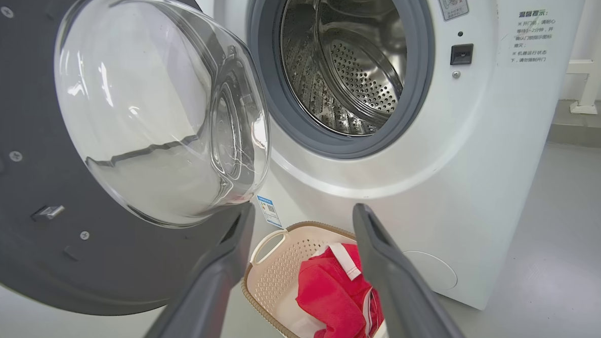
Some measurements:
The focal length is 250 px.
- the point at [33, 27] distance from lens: 164 millimeters
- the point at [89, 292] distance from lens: 195 millimeters
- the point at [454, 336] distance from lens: 52 millimeters
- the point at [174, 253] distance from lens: 288 millimeters
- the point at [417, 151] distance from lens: 374 millimeters
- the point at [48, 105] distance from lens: 174 millimeters
